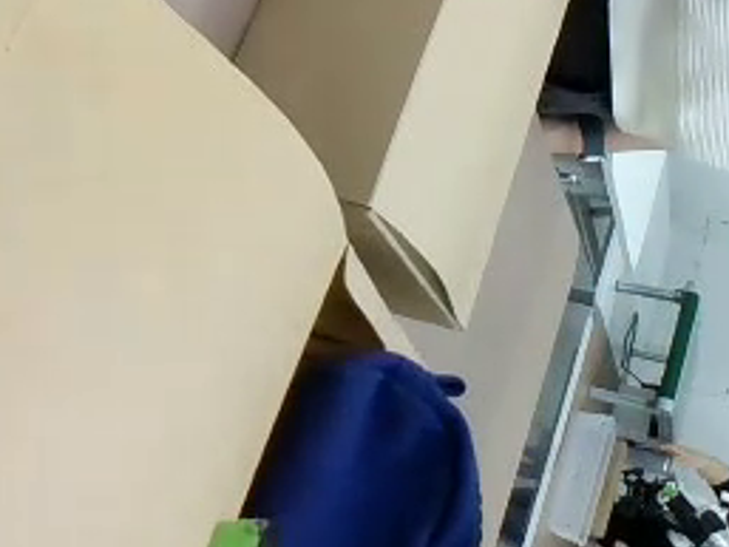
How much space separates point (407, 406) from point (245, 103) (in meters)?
0.16

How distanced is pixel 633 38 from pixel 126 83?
0.68 m

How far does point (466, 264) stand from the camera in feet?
1.72

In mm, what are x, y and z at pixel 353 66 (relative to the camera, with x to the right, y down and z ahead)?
(-6, -85, 418)

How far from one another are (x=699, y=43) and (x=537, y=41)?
0.32 m

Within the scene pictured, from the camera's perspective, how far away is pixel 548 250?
1.08 meters

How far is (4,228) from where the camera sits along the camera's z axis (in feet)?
0.75

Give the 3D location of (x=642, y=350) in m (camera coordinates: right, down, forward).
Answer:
(0.681, 0.191, 2.465)

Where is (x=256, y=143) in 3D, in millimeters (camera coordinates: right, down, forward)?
(-34, -40, 317)

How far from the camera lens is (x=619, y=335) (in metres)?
2.44

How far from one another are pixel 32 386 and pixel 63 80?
74 millimetres

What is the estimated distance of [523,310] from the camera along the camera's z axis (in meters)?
1.04

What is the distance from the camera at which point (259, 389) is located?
351 mm

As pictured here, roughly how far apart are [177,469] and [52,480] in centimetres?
5.9

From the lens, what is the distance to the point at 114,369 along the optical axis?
0.28 metres

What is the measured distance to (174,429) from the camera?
0.31m

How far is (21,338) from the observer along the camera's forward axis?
24.0 cm
